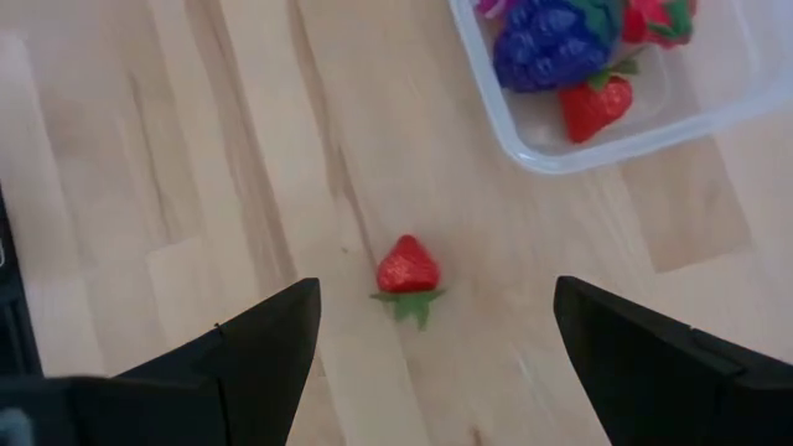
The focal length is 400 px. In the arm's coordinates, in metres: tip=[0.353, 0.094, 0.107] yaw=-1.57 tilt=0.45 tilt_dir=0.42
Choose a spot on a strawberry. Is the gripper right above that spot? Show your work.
Strawberry: at (408, 266)
Where the gripper would land: (456, 269)
Offset right in the image ~ -0.022 m
Offset up in the image ~ 0.002 m
Image right, in the arm's axes = (cos(yaw), sin(yaw)) = (cos(-1.57), sin(-1.57)) = (0.001, -1.000)
Image up, in the arm's axes = (-sin(yaw), cos(yaw)) = (1.000, 0.001)
Move = offset right * image right + offset up * image up = -0.022 * (0.001, -1.000) + 0.002 * (1.000, 0.001) = (0.002, 0.022) m
Target = tip + move = (0.353, 0.094) + (0.002, 0.022) = (0.355, 0.116) m
Length of the move = sqrt(0.002**2 + 0.022**2) = 0.022 m
Lined up (within 0.02 m)? 0.022 >= 0.02, so no
